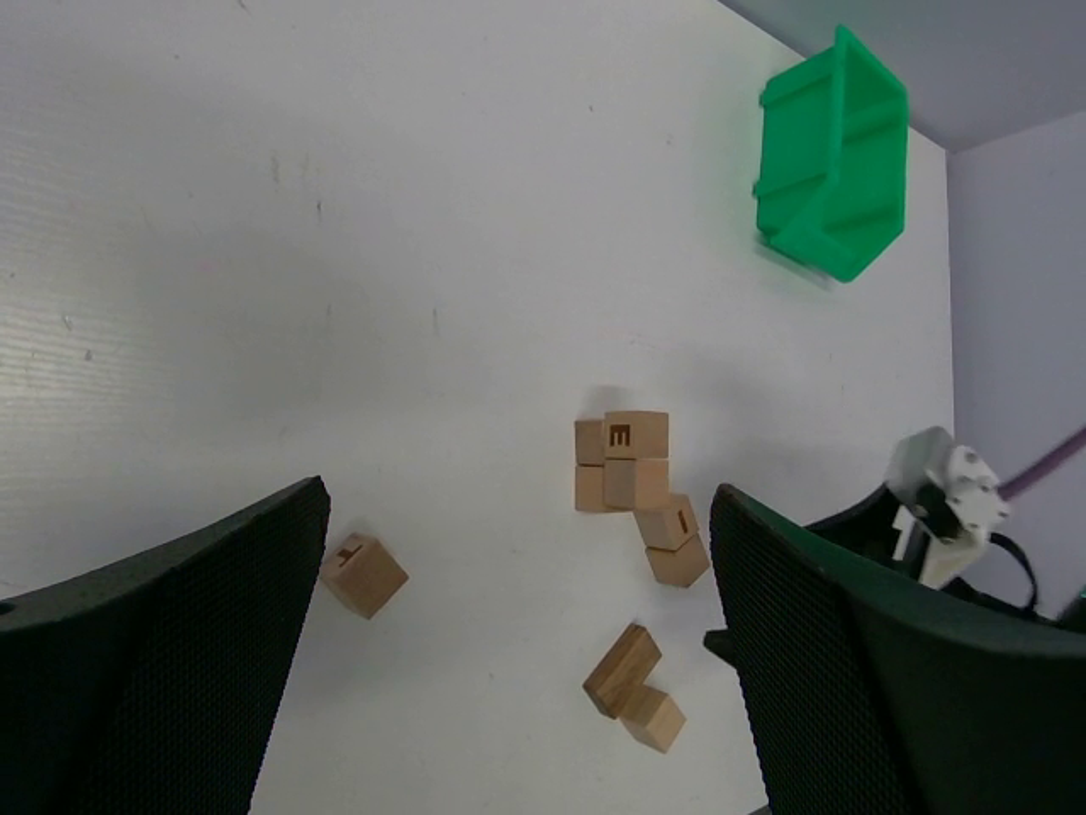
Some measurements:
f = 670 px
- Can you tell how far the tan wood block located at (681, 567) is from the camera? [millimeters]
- I'd say 474 millimeters.
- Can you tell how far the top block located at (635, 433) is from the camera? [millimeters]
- I'd say 408 millimeters.
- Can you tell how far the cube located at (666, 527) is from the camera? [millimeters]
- I'd say 467 millimeters.
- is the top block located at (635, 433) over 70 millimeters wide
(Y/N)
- N
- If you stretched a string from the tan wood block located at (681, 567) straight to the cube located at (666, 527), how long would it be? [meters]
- I'd say 0.034 meters.
